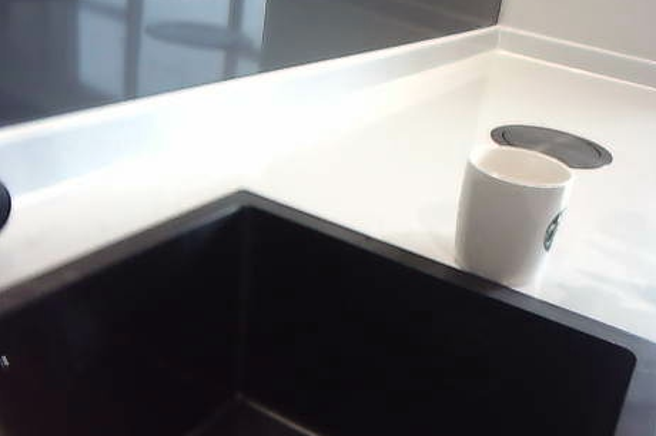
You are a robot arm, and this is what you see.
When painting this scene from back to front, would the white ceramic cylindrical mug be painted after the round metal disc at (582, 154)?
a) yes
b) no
a
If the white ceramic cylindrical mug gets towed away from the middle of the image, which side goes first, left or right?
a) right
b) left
a
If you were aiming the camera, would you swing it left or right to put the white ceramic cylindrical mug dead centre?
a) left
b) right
b
